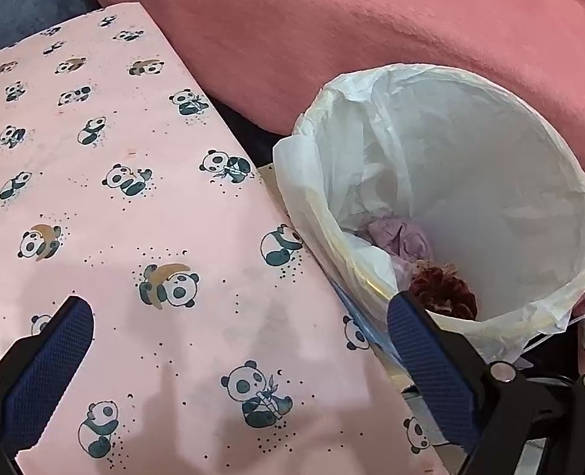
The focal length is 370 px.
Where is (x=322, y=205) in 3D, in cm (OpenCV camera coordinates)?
(1.7, -1.8, 21.0)

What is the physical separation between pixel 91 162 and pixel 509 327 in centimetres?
29.4

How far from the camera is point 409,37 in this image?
318 millimetres

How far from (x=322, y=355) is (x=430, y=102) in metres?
0.254

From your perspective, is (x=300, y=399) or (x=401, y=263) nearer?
(x=300, y=399)

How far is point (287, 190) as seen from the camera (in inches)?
8.55

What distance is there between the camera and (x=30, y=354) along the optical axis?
72 millimetres

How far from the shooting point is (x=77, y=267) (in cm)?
19.9

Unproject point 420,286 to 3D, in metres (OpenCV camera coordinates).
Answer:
(0.134, 0.053, 0.370)

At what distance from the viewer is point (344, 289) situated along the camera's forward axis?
0.670ft

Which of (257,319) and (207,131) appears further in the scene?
(207,131)

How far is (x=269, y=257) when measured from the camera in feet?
0.685

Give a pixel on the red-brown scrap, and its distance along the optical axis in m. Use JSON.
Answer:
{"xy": [444, 288], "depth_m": 0.374}

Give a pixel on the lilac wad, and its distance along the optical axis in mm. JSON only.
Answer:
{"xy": [398, 234], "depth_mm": 420}

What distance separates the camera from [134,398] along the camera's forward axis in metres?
0.165

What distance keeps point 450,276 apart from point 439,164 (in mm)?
121

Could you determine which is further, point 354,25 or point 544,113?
point 354,25

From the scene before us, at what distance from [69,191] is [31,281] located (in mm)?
72

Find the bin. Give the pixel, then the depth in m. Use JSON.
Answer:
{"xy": [444, 207], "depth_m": 0.411}

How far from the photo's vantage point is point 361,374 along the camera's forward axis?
0.585ft
